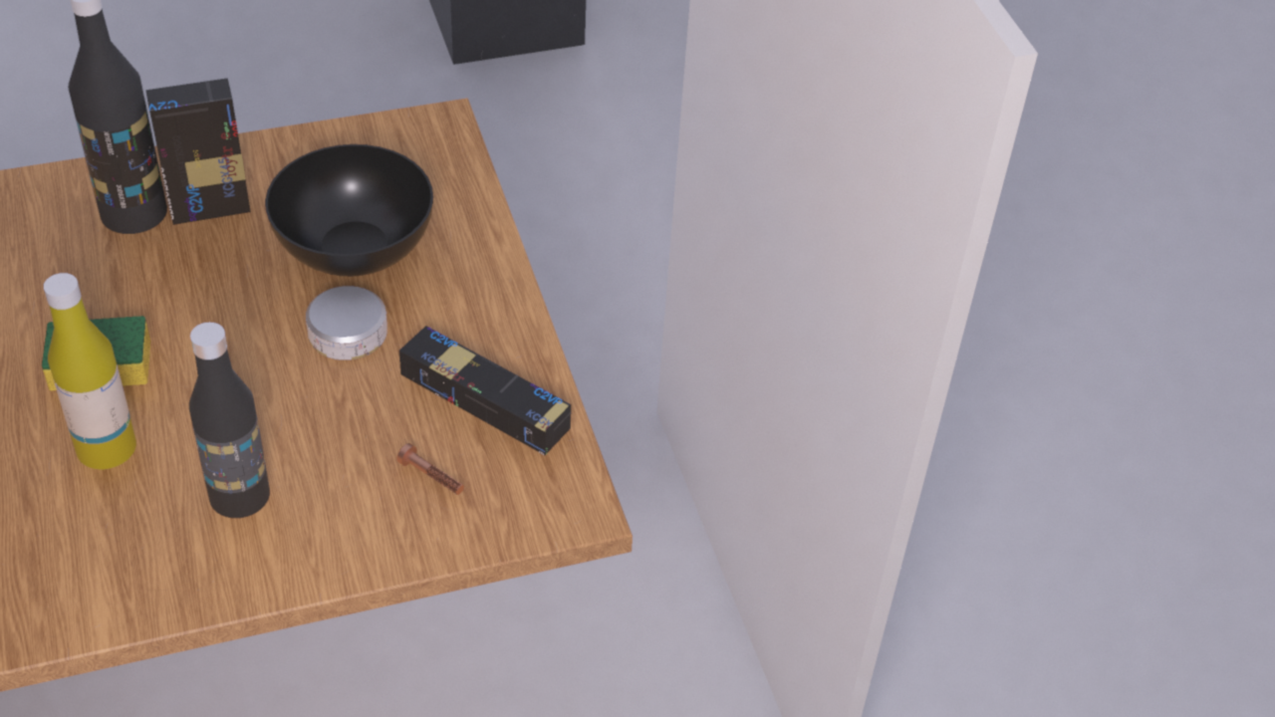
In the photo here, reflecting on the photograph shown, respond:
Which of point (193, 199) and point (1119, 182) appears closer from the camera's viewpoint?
point (193, 199)

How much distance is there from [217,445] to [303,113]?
169.5 centimetres

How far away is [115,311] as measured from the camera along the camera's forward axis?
6.150 ft

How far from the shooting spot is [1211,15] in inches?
139.49

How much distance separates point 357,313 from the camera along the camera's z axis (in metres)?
1.840

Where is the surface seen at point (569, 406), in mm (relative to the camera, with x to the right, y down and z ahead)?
(-70, 49, 1759)

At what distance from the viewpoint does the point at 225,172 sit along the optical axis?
1.938 metres

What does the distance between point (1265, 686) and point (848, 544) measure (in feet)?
2.752

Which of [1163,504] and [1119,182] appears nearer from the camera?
[1163,504]

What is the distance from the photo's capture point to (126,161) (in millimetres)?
1883

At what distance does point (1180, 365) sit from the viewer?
2859 mm

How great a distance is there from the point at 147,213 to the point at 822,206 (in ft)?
2.491

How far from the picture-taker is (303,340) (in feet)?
6.096

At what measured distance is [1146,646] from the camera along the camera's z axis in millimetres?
2475

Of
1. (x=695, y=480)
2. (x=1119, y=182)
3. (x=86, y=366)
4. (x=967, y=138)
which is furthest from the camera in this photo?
(x=1119, y=182)

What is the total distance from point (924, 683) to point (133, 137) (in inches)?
51.14

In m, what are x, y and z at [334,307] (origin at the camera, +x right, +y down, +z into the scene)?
(-0.325, -0.055, 1.845)
